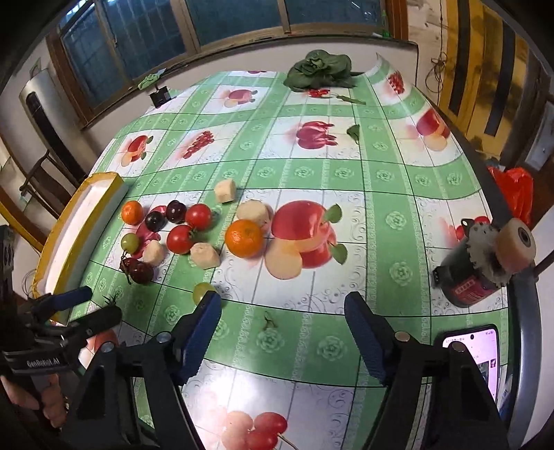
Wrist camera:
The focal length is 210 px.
Teleop here, how wide is the orange seen at (x=243, y=235) so I can set the jaws (cm)? Leave out the unit. 3.5
Not the pixel distance, the real one: how far is the orange seen at (x=243, y=235) from the leafy green vegetable seen at (x=322, y=69) (cm)? Leave out the unit. 44.8
Estimate depth: the leafy green vegetable seen at (x=322, y=69). (in cm) Leave out the unit. 37.1
Tell me the distance between the camera and the orange seen at (x=243, y=235). (in cm) Leave out the unit. 18.2
